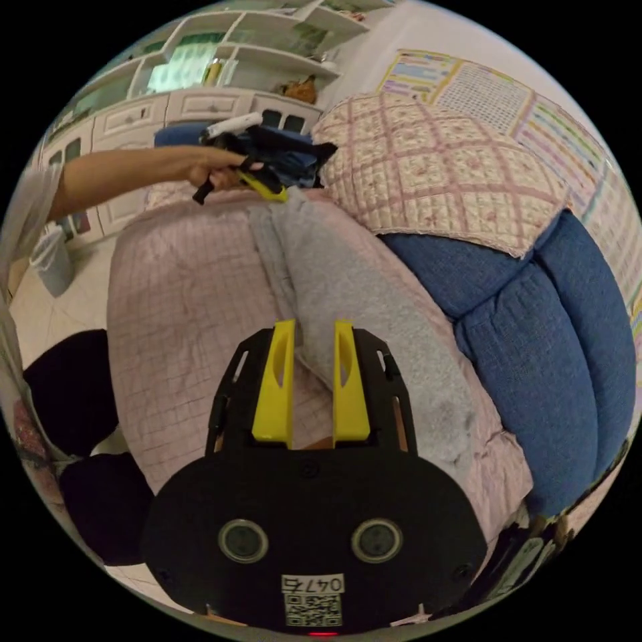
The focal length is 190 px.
### Check whether the distance from the camera to the point at column 305, row 186 is below 2 m.
yes

### Tell me if the point at column 179, row 384 is beyond 0.17 m from the camera.
yes

### Hey, which is nearer the camera, the point at column 173, row 414 or the point at column 485, row 376?
point at column 173, row 414

### Depth reading at the point at column 229, row 227 (metres)? Digits only.
0.51

### Estimate depth: the point at column 437, row 269. (in metres) Digits only.
0.61

### How far away from the viewer does the point at column 235, row 238 sit (metres)? Digits only.
0.49

